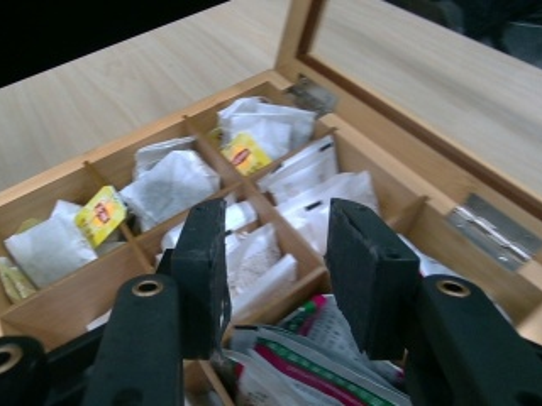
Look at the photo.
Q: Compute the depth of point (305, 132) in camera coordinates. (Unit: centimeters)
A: 24.5 cm
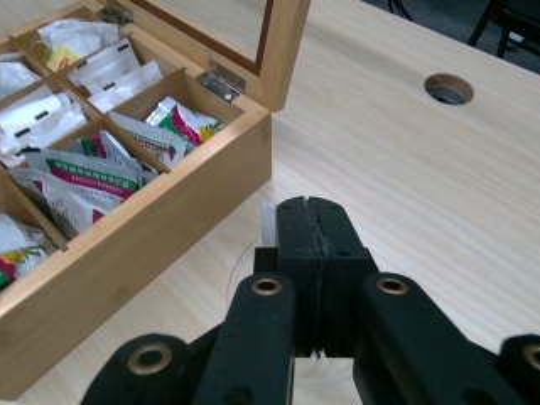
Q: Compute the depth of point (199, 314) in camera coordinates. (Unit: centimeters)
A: 24.9 cm
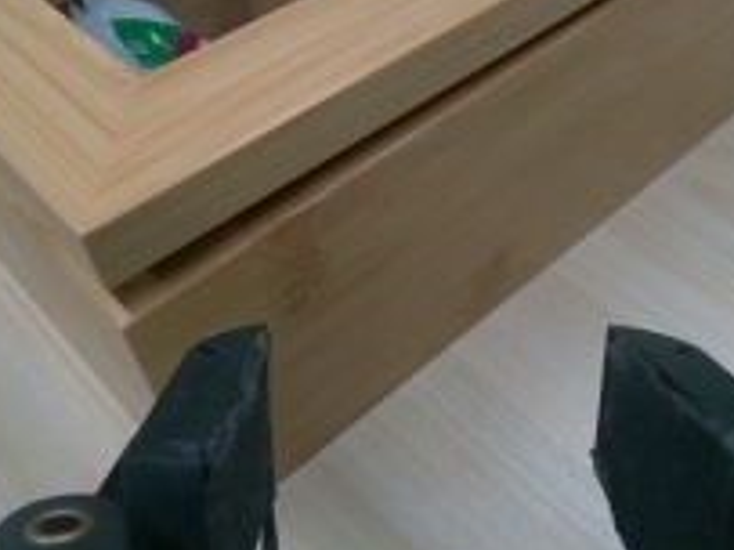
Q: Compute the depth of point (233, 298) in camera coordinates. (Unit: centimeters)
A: 12.7 cm
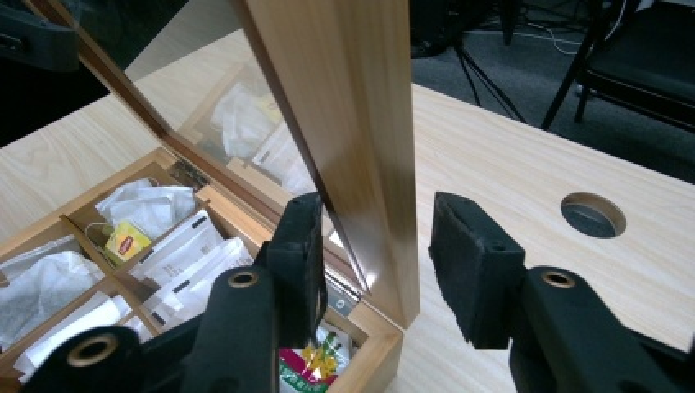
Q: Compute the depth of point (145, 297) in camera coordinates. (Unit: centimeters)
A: 21.5 cm
